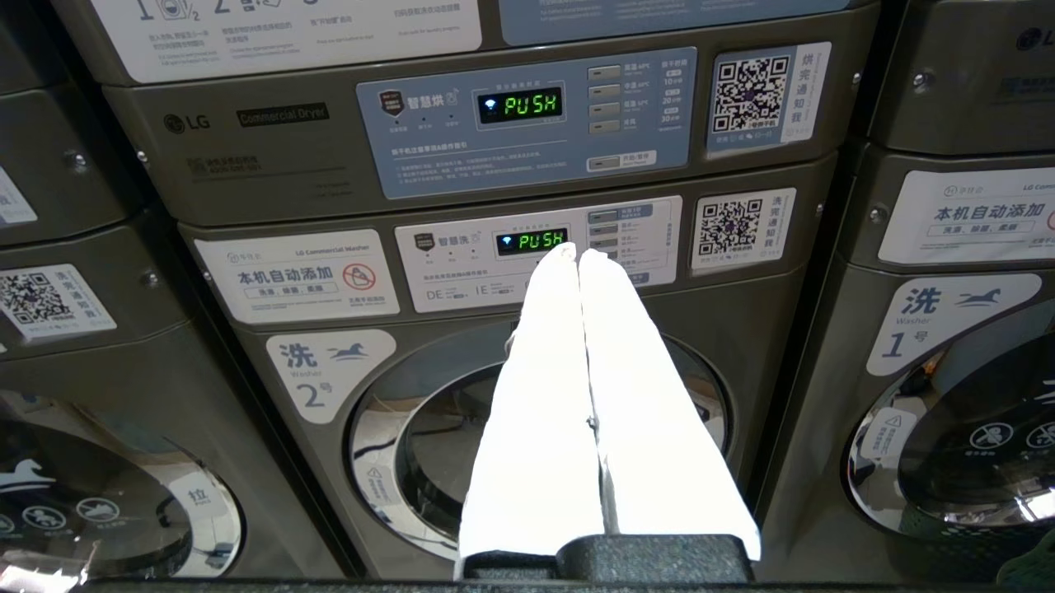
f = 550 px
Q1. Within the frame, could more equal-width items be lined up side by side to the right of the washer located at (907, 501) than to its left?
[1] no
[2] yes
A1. [1] no

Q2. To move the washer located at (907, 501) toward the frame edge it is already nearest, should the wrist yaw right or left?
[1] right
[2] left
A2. [2] left

